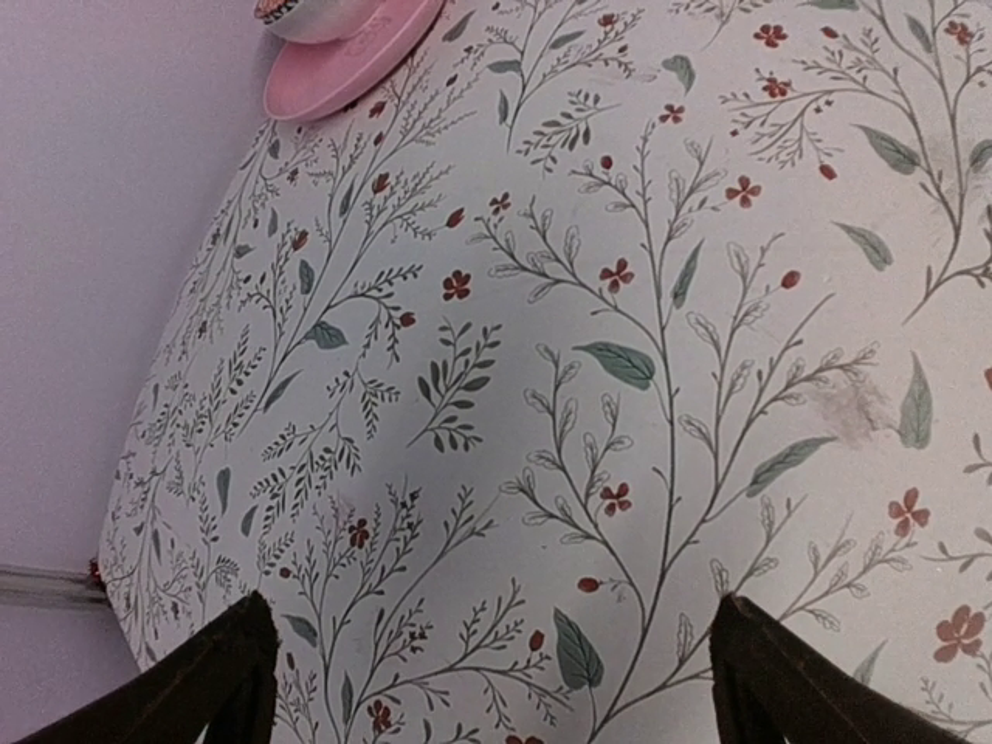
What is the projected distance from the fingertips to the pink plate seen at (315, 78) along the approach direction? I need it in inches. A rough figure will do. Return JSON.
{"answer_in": 15}
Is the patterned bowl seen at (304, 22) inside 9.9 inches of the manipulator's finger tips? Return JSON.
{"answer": false}
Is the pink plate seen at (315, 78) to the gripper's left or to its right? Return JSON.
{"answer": "left"}
